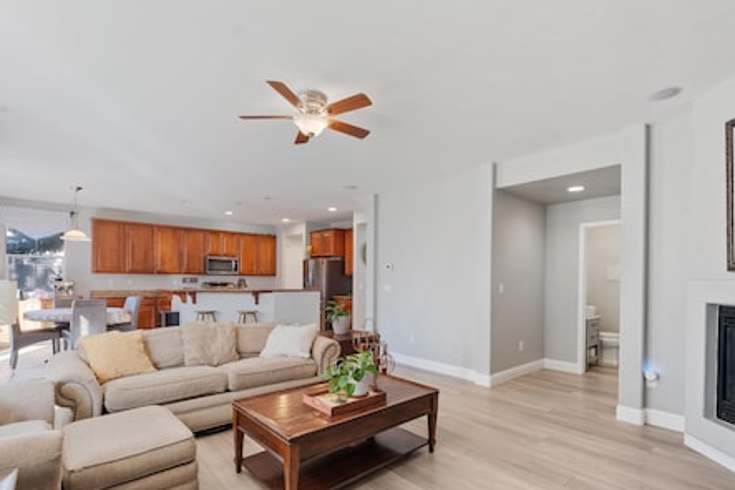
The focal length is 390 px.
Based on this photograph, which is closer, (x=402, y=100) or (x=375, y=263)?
(x=402, y=100)

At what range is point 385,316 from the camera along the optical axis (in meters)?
5.92

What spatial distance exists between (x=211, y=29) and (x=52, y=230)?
23.2 ft

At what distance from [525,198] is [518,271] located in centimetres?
95

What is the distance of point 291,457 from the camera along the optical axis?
6.28 ft

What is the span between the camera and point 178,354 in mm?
3445

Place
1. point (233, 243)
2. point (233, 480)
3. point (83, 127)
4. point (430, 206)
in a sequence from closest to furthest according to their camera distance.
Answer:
point (233, 480)
point (83, 127)
point (430, 206)
point (233, 243)

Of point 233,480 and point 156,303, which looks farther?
point 156,303

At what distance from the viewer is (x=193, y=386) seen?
9.81 ft

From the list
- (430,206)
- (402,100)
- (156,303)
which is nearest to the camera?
(402,100)

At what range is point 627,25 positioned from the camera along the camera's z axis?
87.4 inches

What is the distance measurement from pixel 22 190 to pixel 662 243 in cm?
859

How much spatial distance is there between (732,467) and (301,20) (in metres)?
3.87

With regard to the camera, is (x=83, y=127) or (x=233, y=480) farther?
(x=83, y=127)

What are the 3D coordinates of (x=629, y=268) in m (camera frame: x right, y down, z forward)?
(2.35, 0.23, 3.43)

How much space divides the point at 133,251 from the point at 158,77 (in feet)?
20.5

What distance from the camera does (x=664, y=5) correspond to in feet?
6.78

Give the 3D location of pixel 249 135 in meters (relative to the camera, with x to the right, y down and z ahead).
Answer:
(-1.12, -1.01, 3.89)

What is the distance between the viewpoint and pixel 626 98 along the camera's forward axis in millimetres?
3001

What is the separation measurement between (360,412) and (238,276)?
7.73 m

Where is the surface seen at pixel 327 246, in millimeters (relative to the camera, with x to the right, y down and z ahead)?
(-842, 96, 8447)

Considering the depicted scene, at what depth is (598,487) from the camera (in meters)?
2.22

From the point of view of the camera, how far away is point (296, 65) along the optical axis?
2650 millimetres
